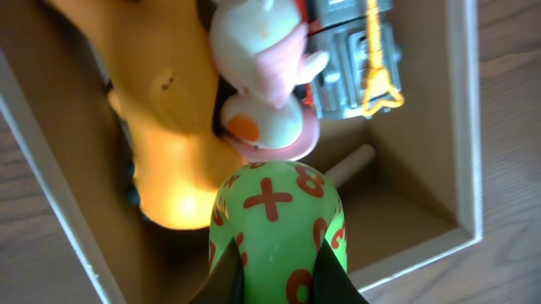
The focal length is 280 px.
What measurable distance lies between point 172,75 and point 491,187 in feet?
1.079

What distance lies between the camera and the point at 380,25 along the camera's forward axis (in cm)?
13.7

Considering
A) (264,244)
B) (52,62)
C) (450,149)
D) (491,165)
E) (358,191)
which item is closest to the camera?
(264,244)

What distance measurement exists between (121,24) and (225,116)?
64mm

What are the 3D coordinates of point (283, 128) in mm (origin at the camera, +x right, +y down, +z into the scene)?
(6, -13, 154)

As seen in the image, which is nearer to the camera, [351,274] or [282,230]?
[282,230]

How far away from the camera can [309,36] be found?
14.1cm

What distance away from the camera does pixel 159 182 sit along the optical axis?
142 millimetres

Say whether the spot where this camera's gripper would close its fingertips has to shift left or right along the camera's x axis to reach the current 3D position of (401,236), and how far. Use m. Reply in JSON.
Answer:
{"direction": "right", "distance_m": 0.078}

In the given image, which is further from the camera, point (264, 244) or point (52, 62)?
point (52, 62)

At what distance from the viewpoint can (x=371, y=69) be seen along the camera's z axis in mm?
137

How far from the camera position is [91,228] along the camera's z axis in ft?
0.353

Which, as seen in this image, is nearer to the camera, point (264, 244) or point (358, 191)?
point (264, 244)

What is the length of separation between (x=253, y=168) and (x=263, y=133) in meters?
0.058

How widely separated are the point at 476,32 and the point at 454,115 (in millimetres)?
164

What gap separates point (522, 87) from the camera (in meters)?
0.268

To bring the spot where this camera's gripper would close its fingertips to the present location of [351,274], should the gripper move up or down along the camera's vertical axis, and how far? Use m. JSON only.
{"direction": "down", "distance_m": 0.032}

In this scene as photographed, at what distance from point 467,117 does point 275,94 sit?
9.8cm

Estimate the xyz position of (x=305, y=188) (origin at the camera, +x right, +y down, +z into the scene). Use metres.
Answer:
(0.011, 0.012, 0.091)

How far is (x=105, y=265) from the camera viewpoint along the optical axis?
0.361ft

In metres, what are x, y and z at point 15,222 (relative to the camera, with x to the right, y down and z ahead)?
(-0.178, 0.049, 0.188)

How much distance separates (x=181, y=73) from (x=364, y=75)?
0.092m

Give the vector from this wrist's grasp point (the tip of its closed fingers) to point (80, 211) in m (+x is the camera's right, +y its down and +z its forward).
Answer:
(-0.073, -0.011, 0.009)

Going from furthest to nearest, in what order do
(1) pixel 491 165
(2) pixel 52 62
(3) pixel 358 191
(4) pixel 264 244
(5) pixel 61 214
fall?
(1) pixel 491 165
(3) pixel 358 191
(2) pixel 52 62
(5) pixel 61 214
(4) pixel 264 244

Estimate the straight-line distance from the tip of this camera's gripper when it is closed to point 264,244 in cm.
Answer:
2.0

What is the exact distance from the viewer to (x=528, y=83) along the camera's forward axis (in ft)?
0.882

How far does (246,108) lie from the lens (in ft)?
0.492
